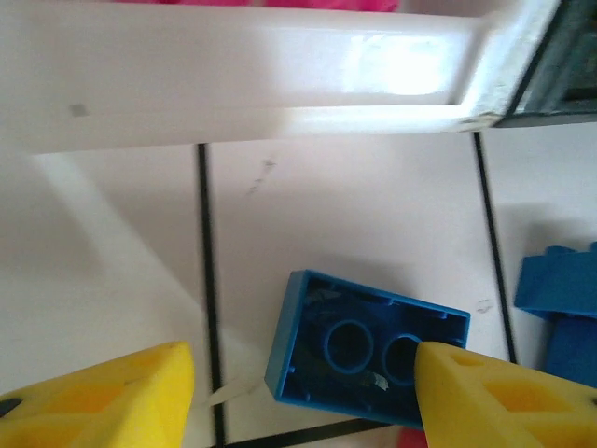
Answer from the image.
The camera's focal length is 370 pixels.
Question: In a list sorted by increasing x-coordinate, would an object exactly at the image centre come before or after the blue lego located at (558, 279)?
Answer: before

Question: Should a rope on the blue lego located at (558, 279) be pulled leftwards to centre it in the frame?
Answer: yes

